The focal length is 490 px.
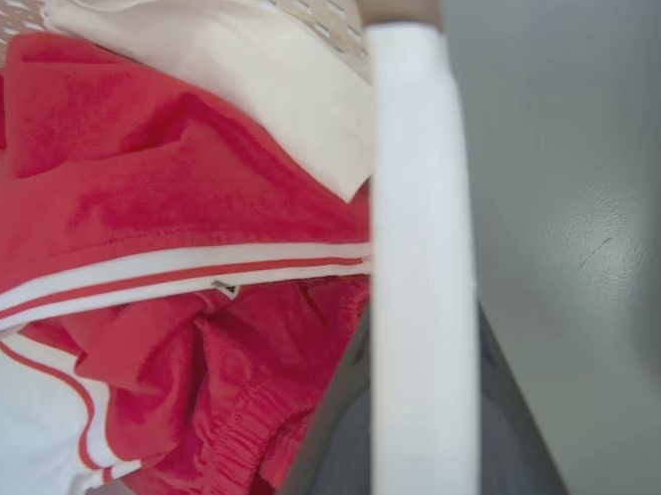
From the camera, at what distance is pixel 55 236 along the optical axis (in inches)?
6.24

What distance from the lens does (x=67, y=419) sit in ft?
0.619

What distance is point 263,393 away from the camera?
0.603ft

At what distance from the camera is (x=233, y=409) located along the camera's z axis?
18.2cm

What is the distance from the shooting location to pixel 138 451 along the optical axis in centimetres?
18.4
